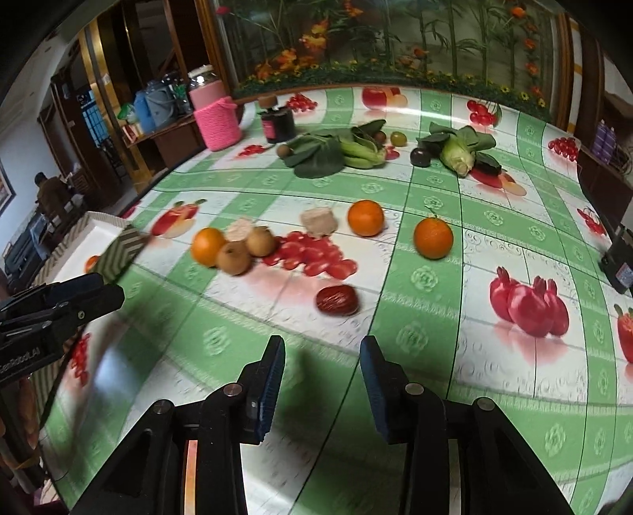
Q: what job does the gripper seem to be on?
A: Probably picking up items from the table
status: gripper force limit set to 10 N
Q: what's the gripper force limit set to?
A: 10 N
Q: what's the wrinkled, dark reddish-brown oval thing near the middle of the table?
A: Looks like a dried date
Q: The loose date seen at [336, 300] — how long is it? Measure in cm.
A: ~2.8 centimetres.
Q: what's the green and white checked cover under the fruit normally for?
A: It covers a table to protect and decorate it.
